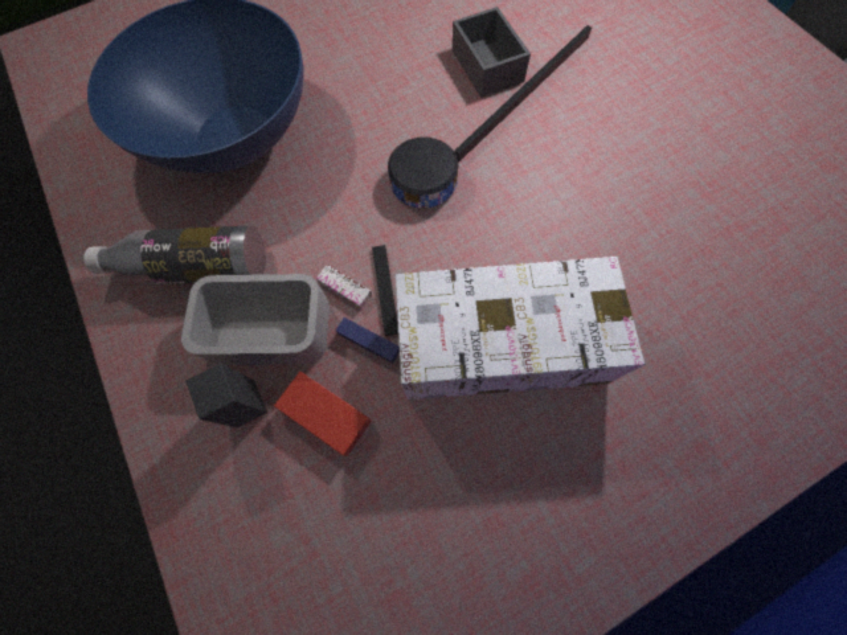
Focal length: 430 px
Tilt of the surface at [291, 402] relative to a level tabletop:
0°
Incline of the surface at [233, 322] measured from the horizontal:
0°
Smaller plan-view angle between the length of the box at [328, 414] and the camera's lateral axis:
33°
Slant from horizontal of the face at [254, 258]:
90°
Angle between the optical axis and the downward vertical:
20°
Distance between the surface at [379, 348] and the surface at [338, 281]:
9 centimetres
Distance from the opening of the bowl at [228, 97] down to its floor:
10 centimetres
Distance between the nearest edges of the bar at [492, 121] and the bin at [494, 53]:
1 centimetre
